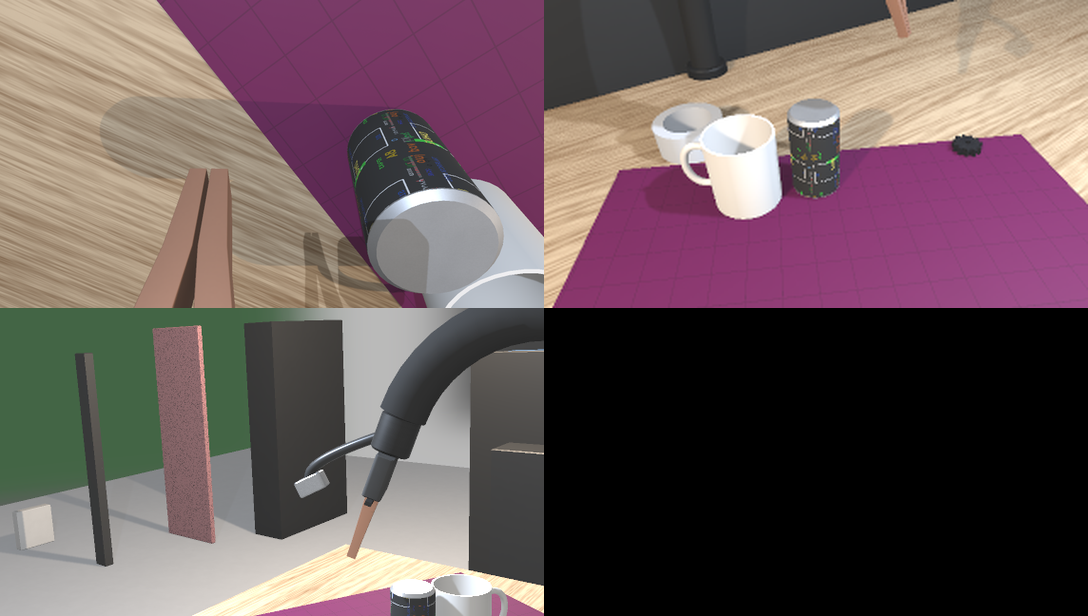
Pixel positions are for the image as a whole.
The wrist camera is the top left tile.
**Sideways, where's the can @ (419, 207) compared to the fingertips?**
8.4 cm to the right

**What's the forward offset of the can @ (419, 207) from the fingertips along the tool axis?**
around 4.8 cm

